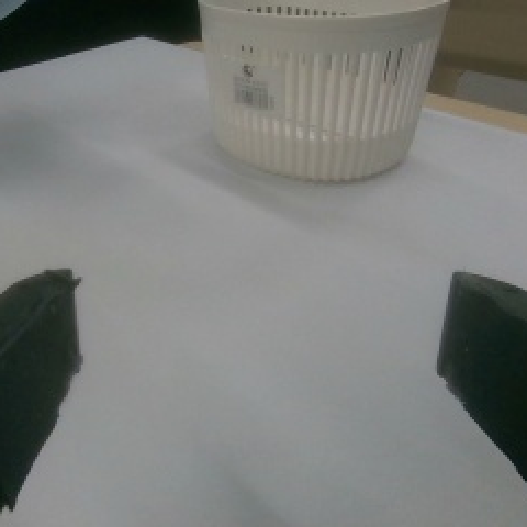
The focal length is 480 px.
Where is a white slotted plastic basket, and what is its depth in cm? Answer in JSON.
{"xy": [317, 62], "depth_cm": 26.3}
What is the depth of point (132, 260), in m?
0.258
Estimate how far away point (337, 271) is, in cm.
24.4
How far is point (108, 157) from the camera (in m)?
0.353
